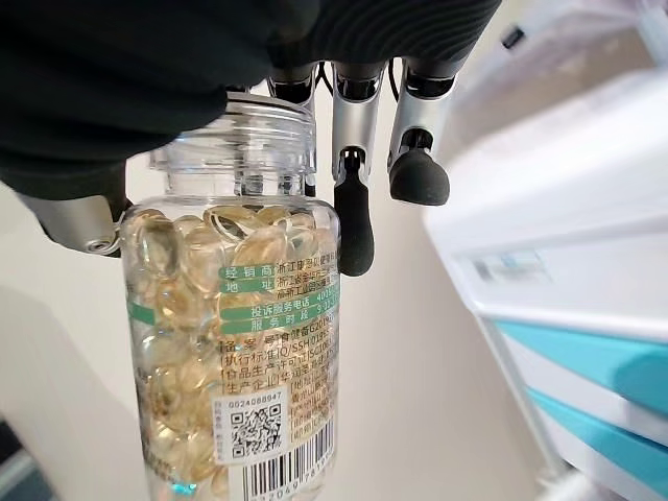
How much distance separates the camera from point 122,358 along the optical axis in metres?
0.524

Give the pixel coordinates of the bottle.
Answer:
[234, 346]
